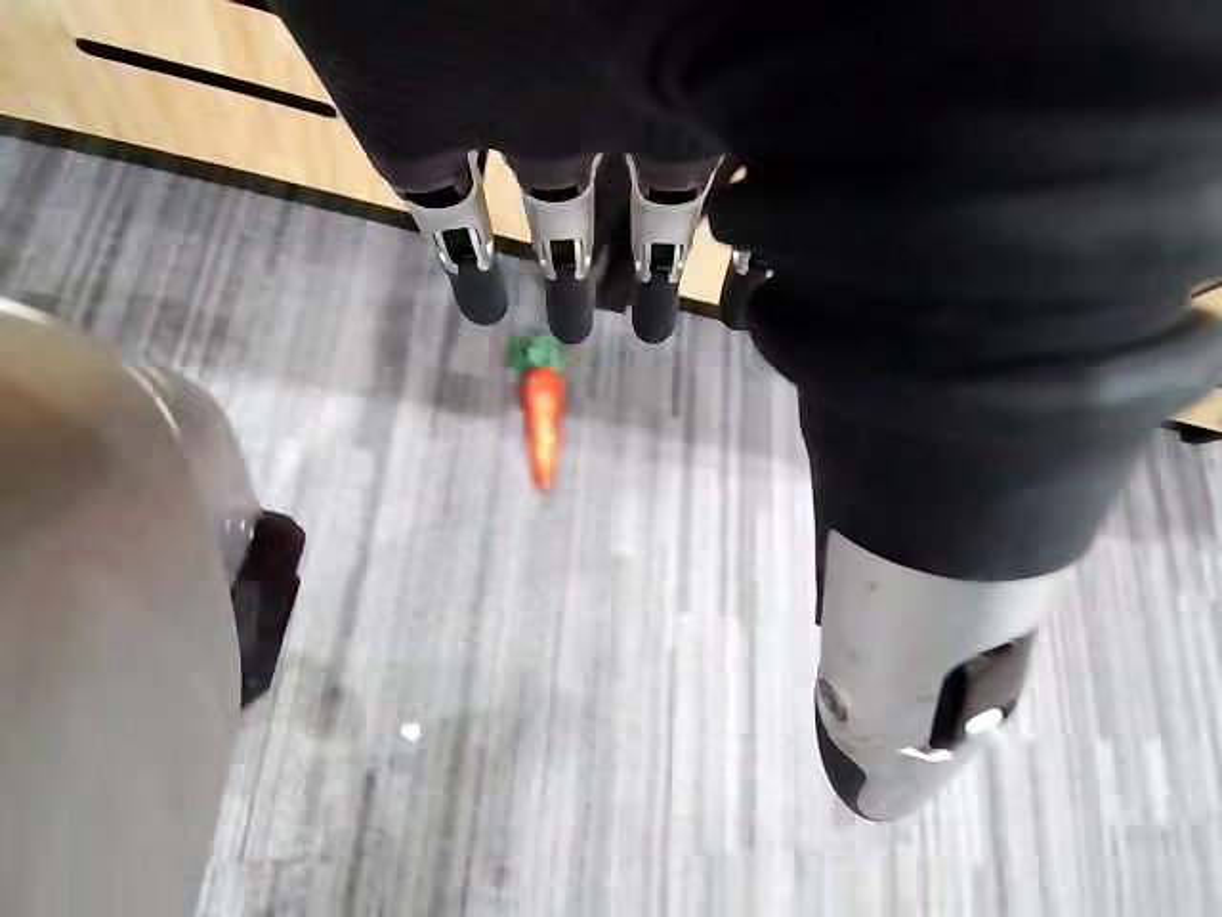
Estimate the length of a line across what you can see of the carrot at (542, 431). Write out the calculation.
Physical size ≈ 14.5 cm
Edge pixels: (542, 367), (542, 490)
Size in pixels = 490 - 367 = 123 px
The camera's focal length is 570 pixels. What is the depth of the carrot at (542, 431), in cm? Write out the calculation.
Distance from the camera = focal length * physical size / size in pixels = 570 * 14.5 / 123 = 67.2 cm
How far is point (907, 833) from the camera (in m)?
0.693
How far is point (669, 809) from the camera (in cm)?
62.0
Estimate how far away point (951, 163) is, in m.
0.049
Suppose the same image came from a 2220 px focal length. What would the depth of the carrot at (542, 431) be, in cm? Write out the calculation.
Distance from the camera = focal length * physical size / size in pixels = 2220 * 14.5 / 123 = 261.7 cm
